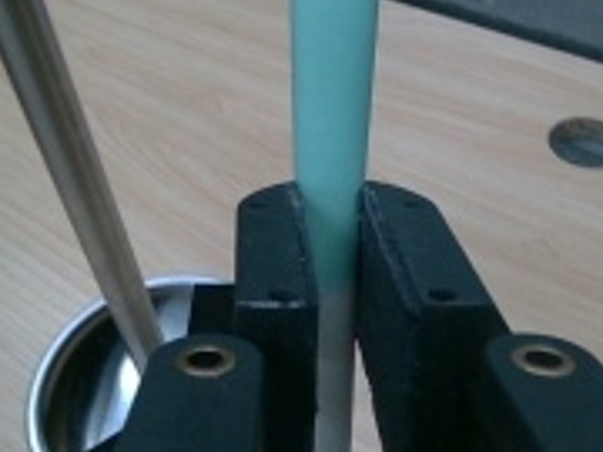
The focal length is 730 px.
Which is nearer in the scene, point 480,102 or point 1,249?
point 1,249

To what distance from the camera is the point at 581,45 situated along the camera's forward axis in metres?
1.52

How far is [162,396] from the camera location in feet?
0.21

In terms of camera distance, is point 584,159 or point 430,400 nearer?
point 430,400

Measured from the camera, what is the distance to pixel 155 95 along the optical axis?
557mm

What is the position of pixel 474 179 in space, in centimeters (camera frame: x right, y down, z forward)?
(11.0, -3.0, 47.2)

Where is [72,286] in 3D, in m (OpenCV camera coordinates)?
(-0.140, 0.037, 0.440)

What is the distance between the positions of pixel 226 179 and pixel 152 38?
19.1cm

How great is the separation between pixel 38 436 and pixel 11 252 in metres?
0.14

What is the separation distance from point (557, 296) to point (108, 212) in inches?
10.00

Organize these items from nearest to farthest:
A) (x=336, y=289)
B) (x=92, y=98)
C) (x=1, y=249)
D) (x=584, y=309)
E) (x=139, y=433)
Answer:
1. (x=139, y=433)
2. (x=336, y=289)
3. (x=584, y=309)
4. (x=1, y=249)
5. (x=92, y=98)

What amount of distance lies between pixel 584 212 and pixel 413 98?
0.486ft

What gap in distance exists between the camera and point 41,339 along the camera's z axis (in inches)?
16.38

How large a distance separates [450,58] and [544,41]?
1094 mm

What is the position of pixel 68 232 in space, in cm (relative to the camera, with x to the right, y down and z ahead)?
(-15.2, 0.4, 46.9)

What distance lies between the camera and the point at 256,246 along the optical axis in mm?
86

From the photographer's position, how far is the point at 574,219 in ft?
1.46

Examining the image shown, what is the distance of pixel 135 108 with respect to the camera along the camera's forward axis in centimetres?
54.9

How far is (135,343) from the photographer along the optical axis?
34.1 cm

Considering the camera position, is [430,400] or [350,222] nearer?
[430,400]

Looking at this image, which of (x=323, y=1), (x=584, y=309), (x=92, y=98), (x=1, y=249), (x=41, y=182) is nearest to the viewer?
(x=323, y=1)

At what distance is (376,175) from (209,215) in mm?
113

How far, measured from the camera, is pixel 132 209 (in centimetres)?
48.0
